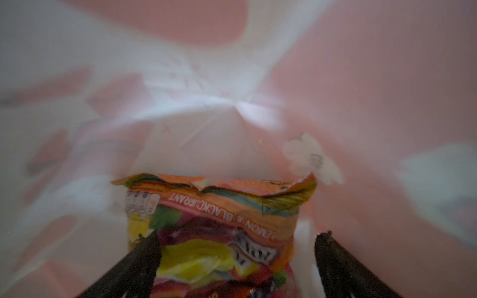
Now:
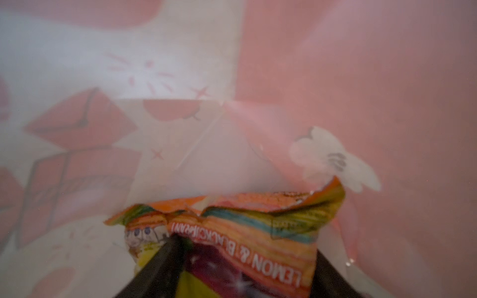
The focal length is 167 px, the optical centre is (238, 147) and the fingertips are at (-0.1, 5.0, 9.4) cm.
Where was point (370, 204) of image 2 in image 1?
[334, 192]
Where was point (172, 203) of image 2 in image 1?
[176, 177]
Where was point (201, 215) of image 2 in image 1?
[201, 191]
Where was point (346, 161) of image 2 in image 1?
[323, 161]
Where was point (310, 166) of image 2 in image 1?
[296, 161]
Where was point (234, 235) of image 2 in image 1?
[231, 209]
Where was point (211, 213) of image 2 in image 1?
[211, 191]
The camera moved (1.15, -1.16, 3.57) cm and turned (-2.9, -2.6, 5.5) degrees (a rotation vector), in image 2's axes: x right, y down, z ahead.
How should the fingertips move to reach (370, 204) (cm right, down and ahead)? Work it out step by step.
Match in image 1: (334, 192)
Lens distortion: small
Corrected for the turn = (334, 192) rotated by (2.9, 2.6, -5.5) degrees = (347, 174)
Shift in y = 174 - 204 = -30 px
Pixels from centre = 174 - 147 = 27 px
Depth = (focal length * move down - pixels from centre * move ahead) / shift = (167 * (-1.16) - 27 * 3.57) / (-30) = (-193.72 - 96.39) / (-30) = -290.11 / (-30) = 9.7 cm
Right of the camera: about 7.6 cm
Down from the camera: about 3.1 cm
From the fingertips = (right, down, depth) - fingertips = (7.6, 3.1, 9.7) - (-0.1, 5.0, 9.4) = (7.7, -1.9, 0.3) cm
Is that point where the fingertips would close? no
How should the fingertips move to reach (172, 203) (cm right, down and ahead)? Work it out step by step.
Match in image 1: (176, 177)
Lens distortion: small
Corrected for the turn = (176, 177) rotated by (2.9, 2.6, -5.5) degrees = (188, 173)
Shift in y = 173 - 203 = -30 px
Pixels from centre = 173 - 147 = 26 px
Depth = (focal length * move down - pixels from centre * move ahead) / shift = (167 * (-1.16) - 26 * 3.57) / (-30) = (-193.72 - 92.82) / (-30) = -286.54 / (-30) = 9.6 cm
Right of the camera: about -3.8 cm
Down from the camera: about 3.0 cm
From the fingertips = (right, down, depth) - fingertips = (-3.8, 3.0, 9.6) - (-0.1, 5.0, 9.4) = (-3.7, -2.0, 0.2) cm
Is that point where the fingertips would close? maybe
